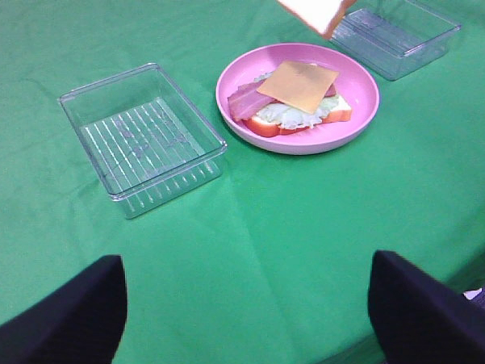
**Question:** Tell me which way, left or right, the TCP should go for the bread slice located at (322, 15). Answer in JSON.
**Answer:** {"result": "right"}

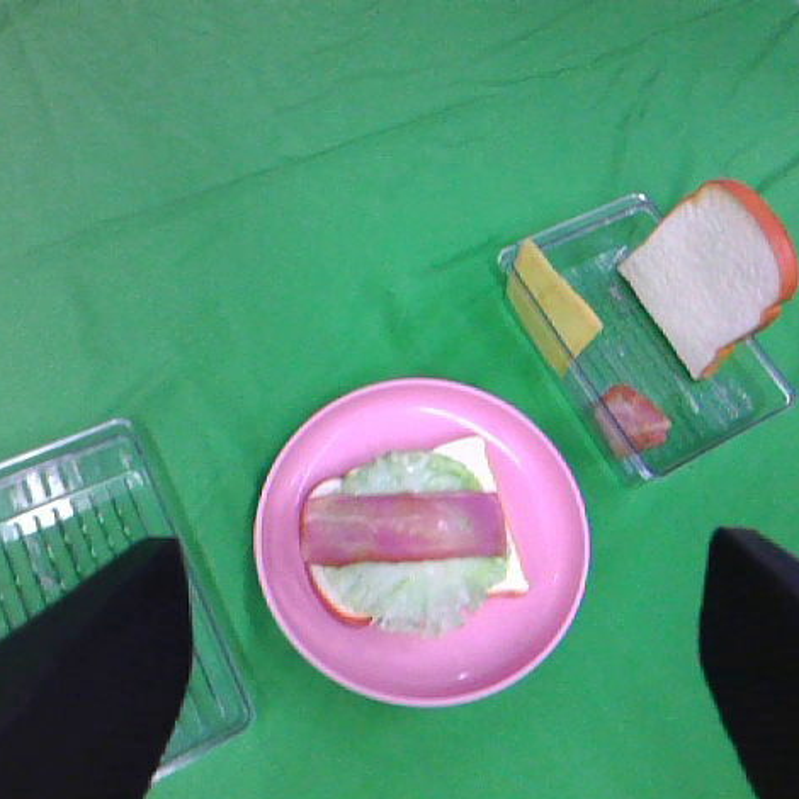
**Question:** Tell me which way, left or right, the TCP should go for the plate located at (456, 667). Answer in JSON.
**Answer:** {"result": "right"}

